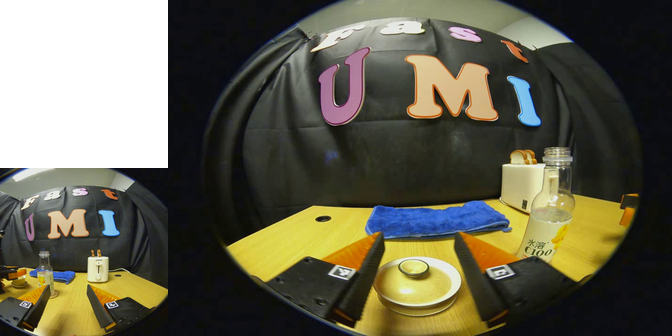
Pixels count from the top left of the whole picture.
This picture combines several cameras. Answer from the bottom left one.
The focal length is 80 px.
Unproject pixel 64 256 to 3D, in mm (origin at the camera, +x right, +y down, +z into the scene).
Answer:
(-176, 48, 675)

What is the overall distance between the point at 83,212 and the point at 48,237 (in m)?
0.450

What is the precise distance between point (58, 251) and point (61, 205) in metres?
0.584

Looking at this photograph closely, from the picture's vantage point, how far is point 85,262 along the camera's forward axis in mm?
671

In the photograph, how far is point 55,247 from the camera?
0.675 m

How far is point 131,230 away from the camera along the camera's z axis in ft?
2.074

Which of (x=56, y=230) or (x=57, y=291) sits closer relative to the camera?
(x=57, y=291)

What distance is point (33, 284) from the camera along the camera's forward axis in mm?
321

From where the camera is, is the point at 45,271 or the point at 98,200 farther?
the point at 98,200

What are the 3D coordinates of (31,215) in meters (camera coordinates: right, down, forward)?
(-0.595, -0.512, 0.631)

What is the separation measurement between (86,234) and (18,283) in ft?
2.154

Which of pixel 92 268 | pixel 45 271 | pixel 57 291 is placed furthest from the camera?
pixel 92 268

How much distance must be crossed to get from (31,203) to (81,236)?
3.194ft

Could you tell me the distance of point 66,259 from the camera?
67.7 cm

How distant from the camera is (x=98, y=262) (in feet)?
1.391

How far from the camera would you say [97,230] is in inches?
25.76

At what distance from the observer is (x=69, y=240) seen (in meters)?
0.665
